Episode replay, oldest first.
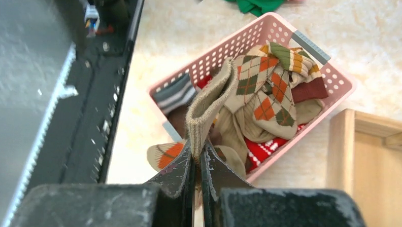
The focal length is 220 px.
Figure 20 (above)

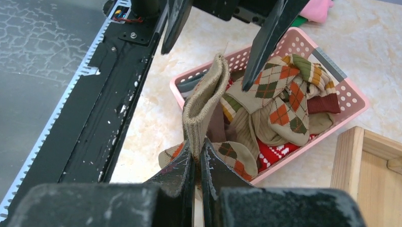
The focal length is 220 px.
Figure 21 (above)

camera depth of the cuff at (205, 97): 11.8 cm
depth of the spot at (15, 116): 39.8 cm
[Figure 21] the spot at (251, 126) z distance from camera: 38.6 cm
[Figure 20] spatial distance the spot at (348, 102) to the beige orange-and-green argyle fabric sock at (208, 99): 43.1 cm
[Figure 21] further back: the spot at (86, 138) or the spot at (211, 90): the spot at (86, 138)
